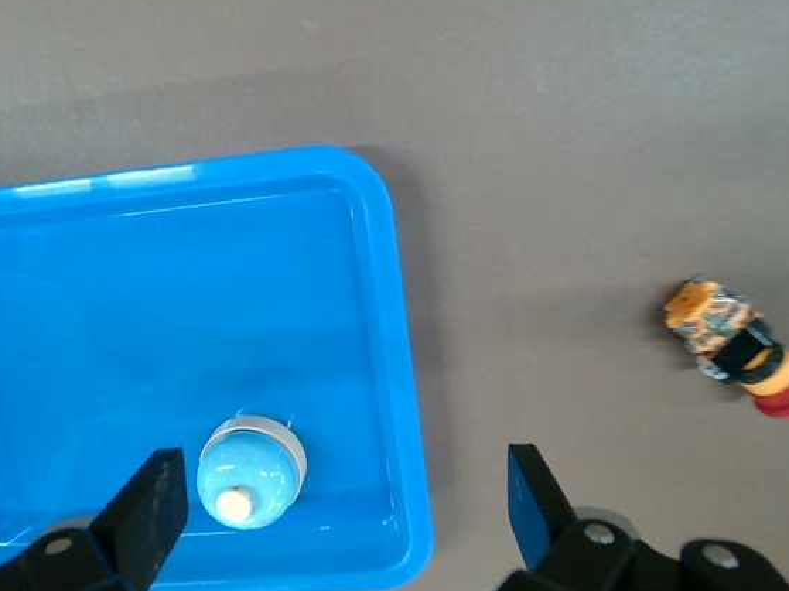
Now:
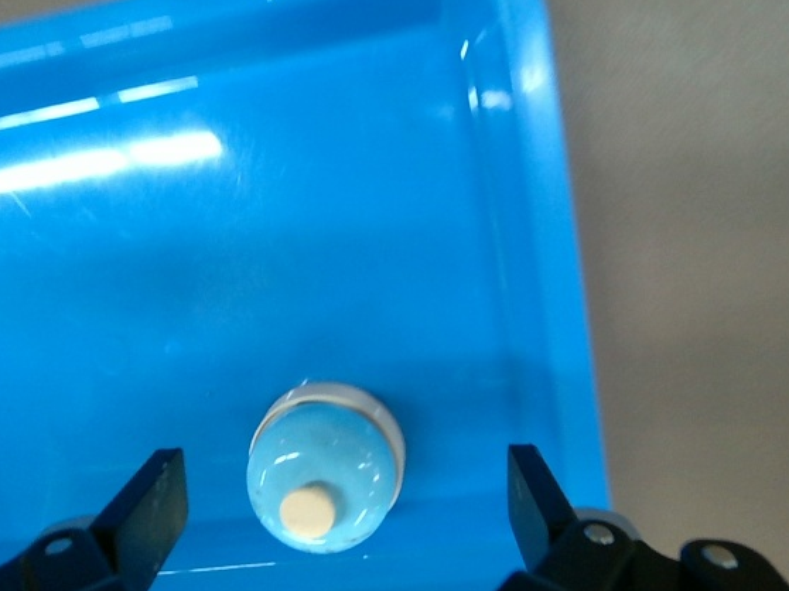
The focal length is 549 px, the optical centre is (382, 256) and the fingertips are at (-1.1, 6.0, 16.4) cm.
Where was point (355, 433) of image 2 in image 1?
[269, 452]
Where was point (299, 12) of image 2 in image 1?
[248, 181]
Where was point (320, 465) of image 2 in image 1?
[244, 474]
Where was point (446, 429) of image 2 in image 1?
[334, 449]
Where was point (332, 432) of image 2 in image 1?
[254, 452]
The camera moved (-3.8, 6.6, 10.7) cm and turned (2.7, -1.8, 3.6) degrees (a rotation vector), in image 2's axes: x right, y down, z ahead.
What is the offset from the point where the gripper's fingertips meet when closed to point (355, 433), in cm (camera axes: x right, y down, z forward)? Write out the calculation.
Same point in image 1: (269, 452)
Lens distortion: small
Without the rotation = (269, 452) rotated by (-2.7, 1.8, -3.6) degrees = (298, 487)
Parallax in x = 298 - 355 = -57 px
Pixels from centre = 298 - 382 = -84 px
Depth = (focal length * move right - pixels from centre * move ahead) / parallax = (549 * (-3.8) - (-84) * 10.7) / (-57) = (-2086.2 - (-898.8)) / (-57) = -1187.4 / (-57) = 20.8 cm
Right of the camera = (x - centre x) * depth / focal length = (355 - 382) * 20.8 / 549 = -1.0 cm
Down from the camera = (y - centre y) * depth / focal length = (433 - 256) * 20.8 / 549 = 6.7 cm
From the fingertips = (right, down, depth) - fingertips = (-1.0, 6.7, 20.8) - (-1.1, 6.0, 16.4) = (0.1, 0.7, 4.4) cm
Would the fingertips close on that exact spot? no
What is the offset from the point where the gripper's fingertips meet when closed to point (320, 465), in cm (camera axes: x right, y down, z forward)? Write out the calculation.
Same point in image 1: (244, 474)
Lens distortion: small
Without the rotation = (244, 474) rotated by (-2.7, 1.8, -3.6) degrees = (274, 511)
Parallax in x = 274 - 320 = -46 px
Pixels from centre = 274 - 382 = -108 px
Depth = (focal length * move right - pixels from centre * move ahead) / parallax = (549 * (-3.8) - (-108) * 10.7) / (-46) = (-2086.2 - (-1155.6)) / (-46) = -930.6 / (-46) = 20.2 cm
Right of the camera = (x - centre x) * depth / focal length = (320 - 382) * 20.2 / 549 = -2.3 cm
Down from the camera = (y - centre y) * depth / focal length = (465 - 256) * 20.2 / 549 = 7.7 cm
From the fingertips = (right, down, depth) - fingertips = (-2.3, 7.7, 20.2) - (-1.1, 6.0, 16.4) = (-1.2, 1.7, 3.8) cm
Would the fingertips close on that exact spot? no
